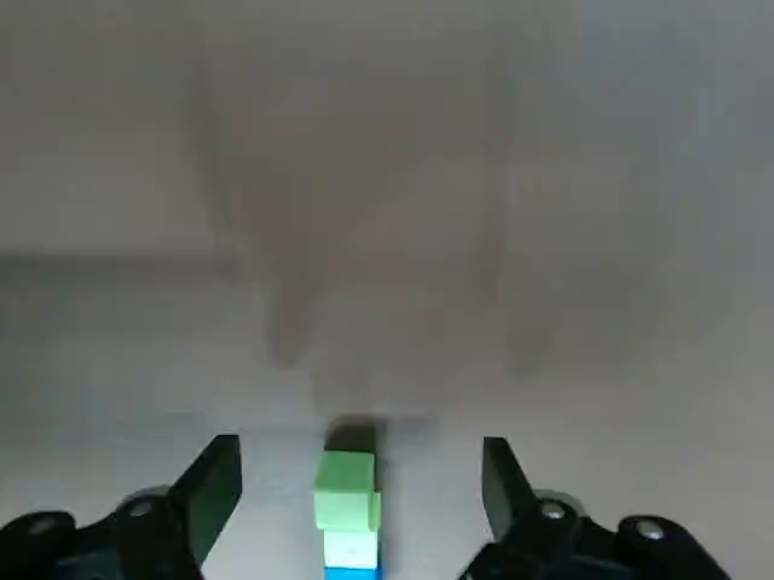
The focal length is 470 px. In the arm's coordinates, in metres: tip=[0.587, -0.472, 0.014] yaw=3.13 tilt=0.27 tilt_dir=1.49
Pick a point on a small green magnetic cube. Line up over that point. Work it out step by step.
Small green magnetic cube: pixel (345, 508)
Where the gripper would land: (368, 417)
Gap right in the picture ≈ -0.007 m
Gap up in the picture ≈ -0.021 m
Picture right, in the arm's axes = (cos(yaw), sin(yaw)) = (cos(3.13), sin(3.13)) = (-1.000, 0.012)
Picture up, in the arm's axes = (-sin(yaw), cos(yaw)) = (-0.012, -1.000)
Move = gap right * picture right + gap up * picture up = -0.007 * (-1.000, 0.012) + (-0.021) * (-0.012, -1.000) = (0.007, 0.021) m
New position = tip + move = (0.587, -0.472) + (0.007, 0.021) = (0.594, -0.451) m
Distance to move = sqrt(0.007^2 + 0.021^2) = 0.022 m
Lined up to begin with (within 0.02 m)? 0.022 >= 0.02, so no
